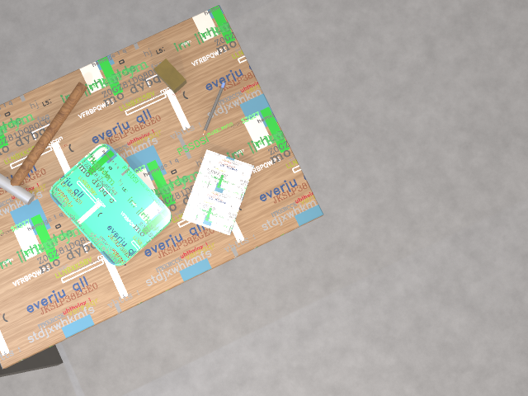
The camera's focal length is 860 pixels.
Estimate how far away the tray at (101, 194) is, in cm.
209.7
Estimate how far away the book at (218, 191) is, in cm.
207.8
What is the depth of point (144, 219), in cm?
205.9
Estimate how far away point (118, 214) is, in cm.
206.0
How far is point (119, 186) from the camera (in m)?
2.070
